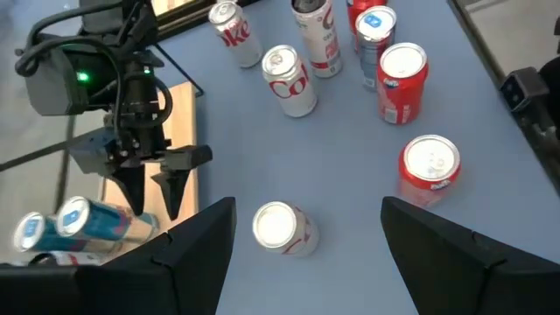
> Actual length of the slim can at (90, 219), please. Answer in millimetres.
About 138 millimetres, I think.
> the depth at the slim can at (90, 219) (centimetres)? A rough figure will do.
Approximately 36 centimetres.
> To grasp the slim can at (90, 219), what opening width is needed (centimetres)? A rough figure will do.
Somewhere near 5 centimetres.
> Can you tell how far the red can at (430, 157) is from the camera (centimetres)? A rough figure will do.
It's 30 centimetres away.
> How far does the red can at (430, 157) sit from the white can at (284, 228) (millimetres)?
Just about 176 millimetres.
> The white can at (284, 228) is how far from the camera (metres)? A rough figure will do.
Around 0.32 metres.
